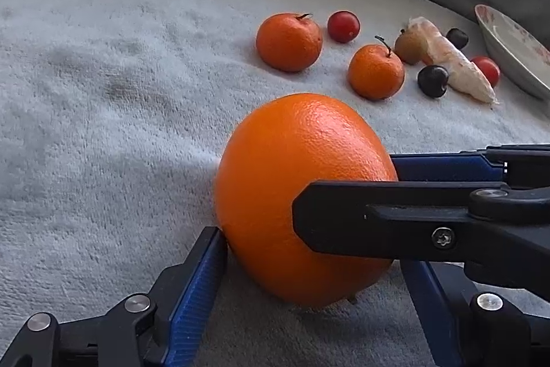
Q1. From the camera's view, is the claim 'the orange at <290, 41> is not right of the cherry tomato at <483, 62>' mistaken?
A1. no

Q2. Which way should the wrist camera pan, left or right, to bring the cherry tomato at <483, 62> to the middle of the image?
A2. right

Q3. If the two objects were slid sideways until they lined up along the camera's line of sight, which would block the other from view, the cherry tomato at <483, 62> or the orange at <290, 41>?
A3. the orange

Q4. If the orange at <290, 41> and the cherry tomato at <483, 62> were towed in a line straight toward the camera, would the orange at <290, 41> be in front?
A4. yes

